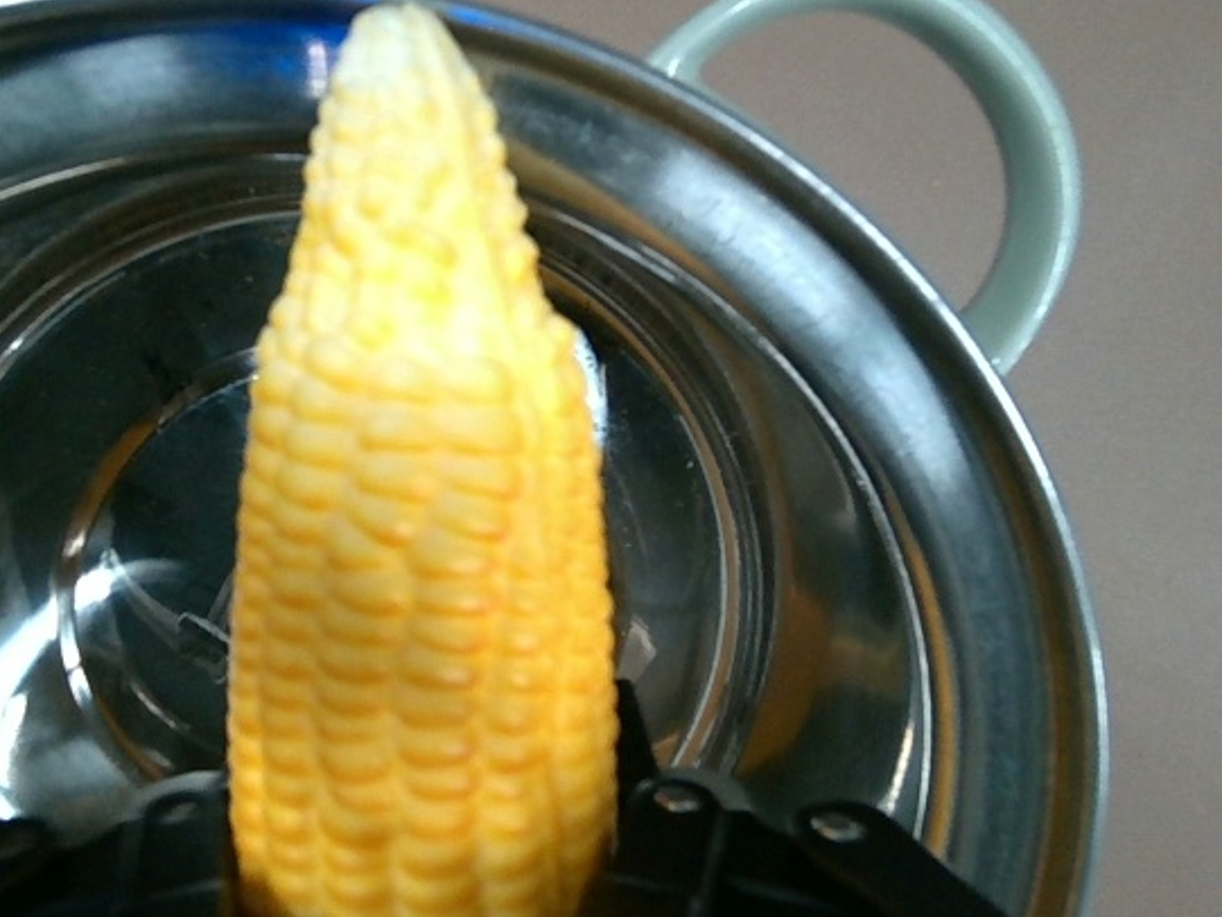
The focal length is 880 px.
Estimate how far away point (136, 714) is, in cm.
21.2
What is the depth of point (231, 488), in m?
0.211
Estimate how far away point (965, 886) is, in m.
0.096
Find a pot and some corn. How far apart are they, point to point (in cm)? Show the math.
Pot: at (868, 421), depth ≈ 12.3 cm
Corn: at (416, 529), depth ≈ 9.9 cm
Offset in the image plane ≈ 6.2 cm
Depth offset = 12.3 − 9.9 = 2.4 cm
Distance = √(offset in the image plane² + depth offset²) = √(6.2² + 2.4²) = 6.6 cm
